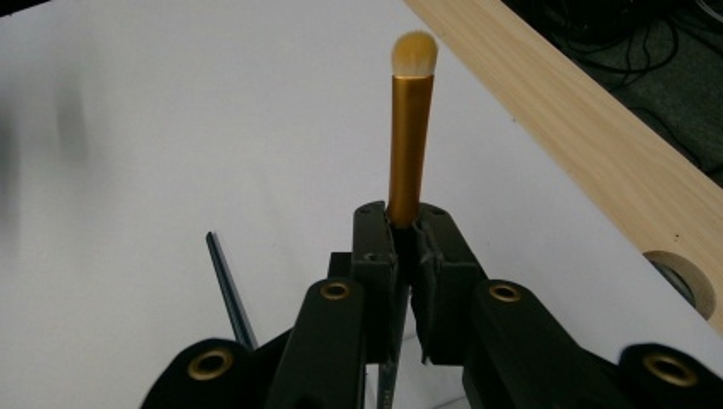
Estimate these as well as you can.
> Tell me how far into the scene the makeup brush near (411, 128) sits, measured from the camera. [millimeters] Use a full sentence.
The distance from the camera to the makeup brush near (411, 128) is 85 mm.
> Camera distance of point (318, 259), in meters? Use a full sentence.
From the lens, point (318, 259) is about 0.246 m away.
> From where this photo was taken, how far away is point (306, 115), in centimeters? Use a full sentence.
Point (306, 115) has a depth from the camera of 30.5 cm.
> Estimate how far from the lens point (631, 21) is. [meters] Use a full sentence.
Along the camera's viewing axis, point (631, 21) is 1.335 m out.
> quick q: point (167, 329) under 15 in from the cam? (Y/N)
Y
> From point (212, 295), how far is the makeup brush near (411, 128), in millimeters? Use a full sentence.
The actual distance between point (212, 295) and the makeup brush near (411, 128) is close to 206 mm.
